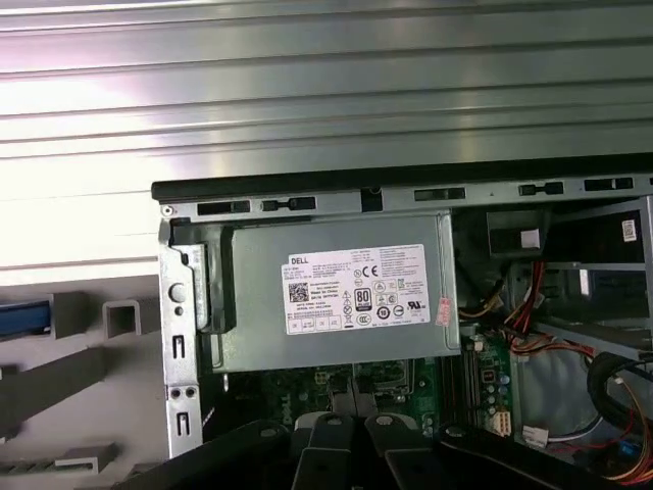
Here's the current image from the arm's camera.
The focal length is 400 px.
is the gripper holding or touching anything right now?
it doesn't look like it's holding anything, though its tips are over the green circuit board so any contact is hard to tell.
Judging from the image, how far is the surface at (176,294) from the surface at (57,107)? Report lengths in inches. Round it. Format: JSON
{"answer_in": 11}
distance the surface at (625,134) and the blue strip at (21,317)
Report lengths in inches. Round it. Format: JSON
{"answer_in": 21}
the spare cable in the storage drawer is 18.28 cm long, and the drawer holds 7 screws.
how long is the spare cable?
18.28 cm
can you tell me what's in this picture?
an open desktop computer case with a dell power supply, a green circuit board and colourful wires, seen from above with a black gripper at the bottom edge.
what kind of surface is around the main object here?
there's a shiny ribbed metal surface along the top and a grey area with fixture-like pieces on the left.
